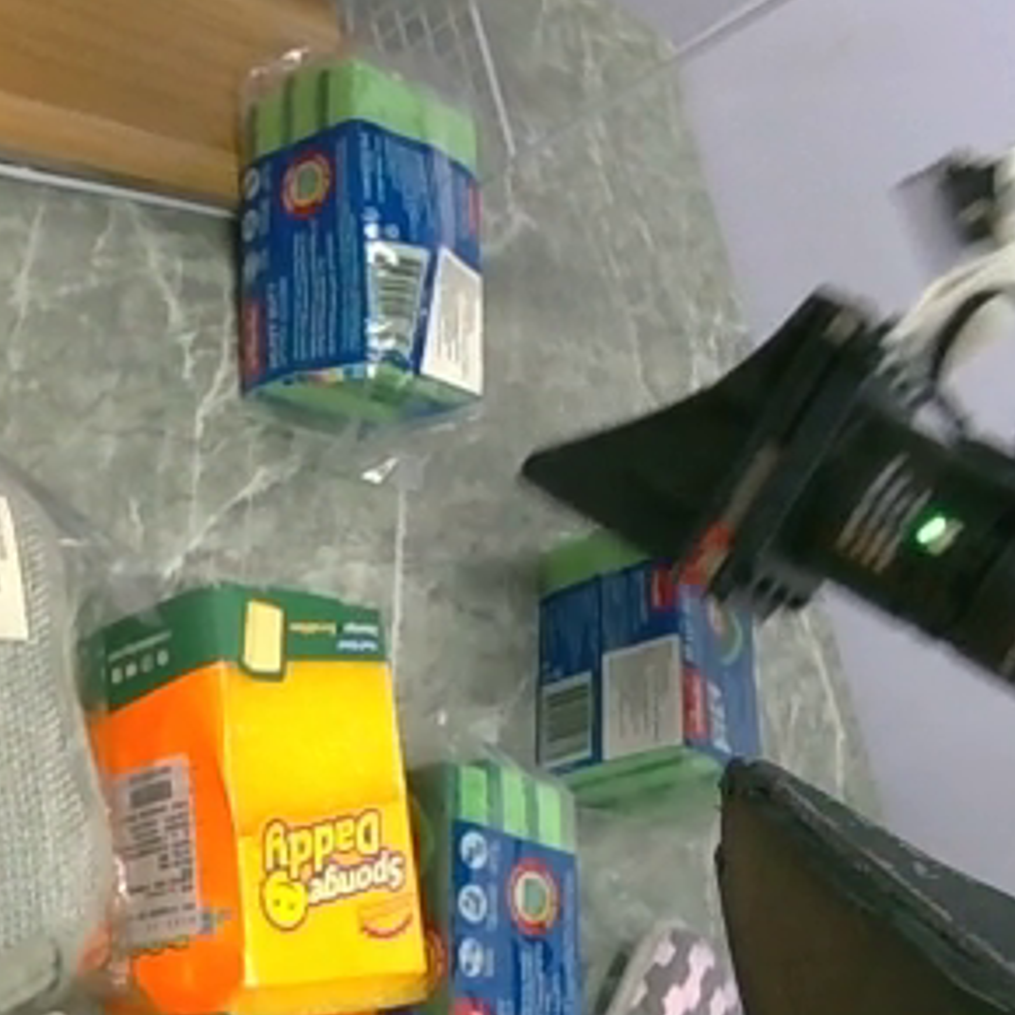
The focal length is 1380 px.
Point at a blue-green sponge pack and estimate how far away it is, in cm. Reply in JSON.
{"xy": [365, 253], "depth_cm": 48.9}
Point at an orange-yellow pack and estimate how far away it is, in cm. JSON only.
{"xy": [239, 701], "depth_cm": 38.6}
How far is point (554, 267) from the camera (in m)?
0.731
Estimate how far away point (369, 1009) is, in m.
0.402
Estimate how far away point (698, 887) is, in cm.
66.2
